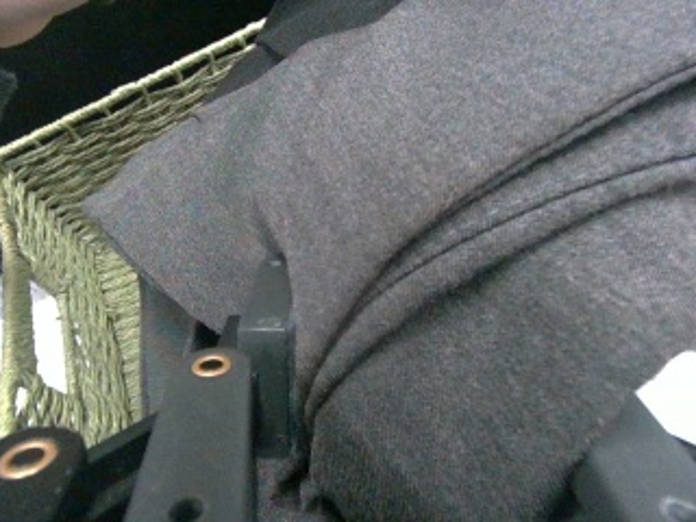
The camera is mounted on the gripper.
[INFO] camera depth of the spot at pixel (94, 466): 6.4 centimeters
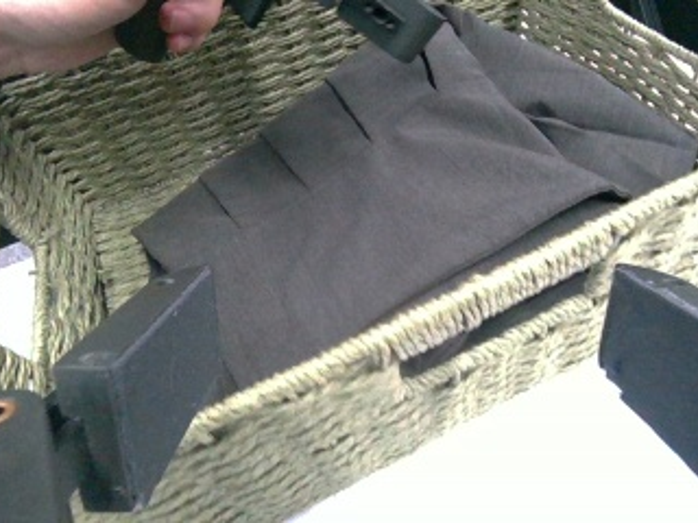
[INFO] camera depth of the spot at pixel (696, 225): 17.1 centimeters
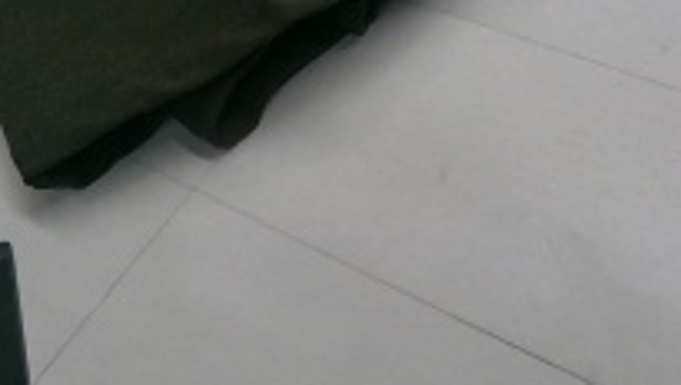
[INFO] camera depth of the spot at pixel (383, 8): 23.1 centimeters
